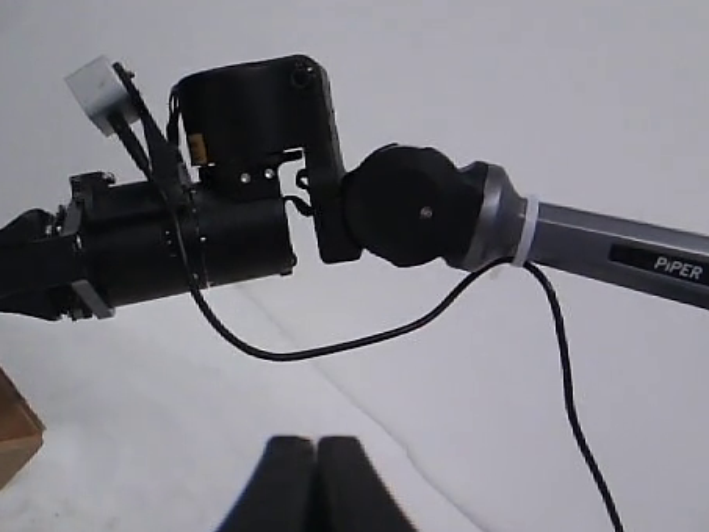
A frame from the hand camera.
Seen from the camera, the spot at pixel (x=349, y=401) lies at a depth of 87.8 centimeters.
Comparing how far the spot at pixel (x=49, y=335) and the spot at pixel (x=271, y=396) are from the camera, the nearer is the spot at pixel (x=49, y=335).
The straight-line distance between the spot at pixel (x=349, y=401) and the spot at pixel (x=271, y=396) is 15.1 centimeters.
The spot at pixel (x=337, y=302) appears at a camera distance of 88.0 centimeters.
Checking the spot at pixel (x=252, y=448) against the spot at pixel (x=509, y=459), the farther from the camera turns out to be the spot at pixel (x=509, y=459).
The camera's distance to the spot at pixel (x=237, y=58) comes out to 91.0 centimeters.
